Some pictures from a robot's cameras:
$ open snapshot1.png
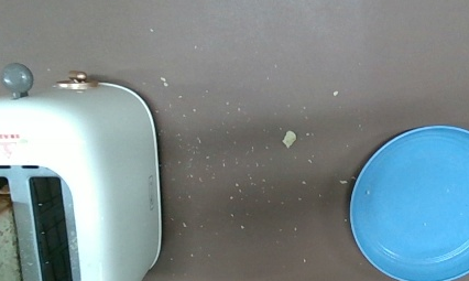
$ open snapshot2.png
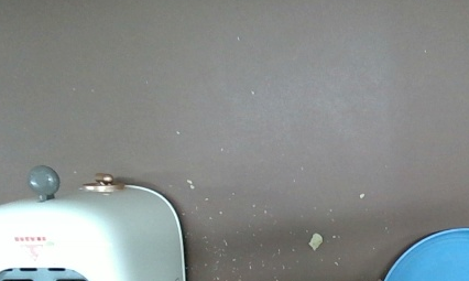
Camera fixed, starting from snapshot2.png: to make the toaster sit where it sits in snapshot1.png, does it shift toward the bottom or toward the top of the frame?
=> Toward the top
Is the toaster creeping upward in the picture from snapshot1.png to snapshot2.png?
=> No
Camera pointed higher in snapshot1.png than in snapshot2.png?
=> No
